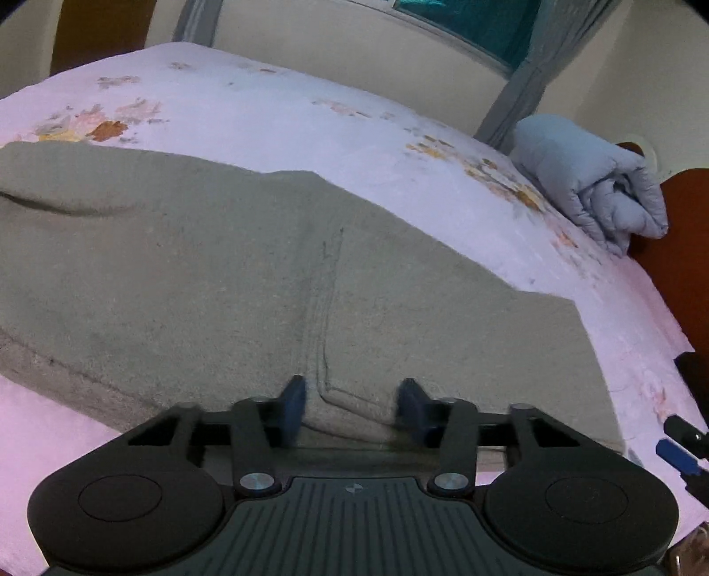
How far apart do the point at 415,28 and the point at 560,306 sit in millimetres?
1691

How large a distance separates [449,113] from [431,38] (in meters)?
0.443

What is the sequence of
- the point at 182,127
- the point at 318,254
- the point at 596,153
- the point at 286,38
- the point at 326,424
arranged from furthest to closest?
the point at 286,38
the point at 596,153
the point at 182,127
the point at 318,254
the point at 326,424

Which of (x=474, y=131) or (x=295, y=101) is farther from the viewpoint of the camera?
(x=474, y=131)

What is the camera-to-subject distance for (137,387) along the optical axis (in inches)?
4.81

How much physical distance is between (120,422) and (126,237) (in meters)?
0.108

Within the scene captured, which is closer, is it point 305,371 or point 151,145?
point 305,371

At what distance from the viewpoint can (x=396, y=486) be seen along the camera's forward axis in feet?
0.205

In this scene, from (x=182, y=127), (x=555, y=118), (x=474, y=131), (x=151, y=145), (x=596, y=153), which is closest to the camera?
(x=151, y=145)

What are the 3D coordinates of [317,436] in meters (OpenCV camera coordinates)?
(-0.017, 0.054, 0.136)

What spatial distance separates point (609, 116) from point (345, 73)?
1437mm

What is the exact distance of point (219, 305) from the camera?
0.160 metres

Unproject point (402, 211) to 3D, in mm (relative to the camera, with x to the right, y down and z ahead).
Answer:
(52, -113, 365)

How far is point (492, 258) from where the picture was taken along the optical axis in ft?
1.238

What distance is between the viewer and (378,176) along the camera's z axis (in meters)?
0.418

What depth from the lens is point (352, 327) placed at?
178 mm

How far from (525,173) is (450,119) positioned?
67.5 cm

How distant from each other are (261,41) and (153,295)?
175.0 centimetres

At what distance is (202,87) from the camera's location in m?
0.497

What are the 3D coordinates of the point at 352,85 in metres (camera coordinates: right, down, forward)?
(-0.020, -1.138, 1.409)

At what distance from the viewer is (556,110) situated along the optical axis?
1.415 meters

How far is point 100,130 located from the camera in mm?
285

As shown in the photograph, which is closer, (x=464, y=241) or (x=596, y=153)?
(x=464, y=241)
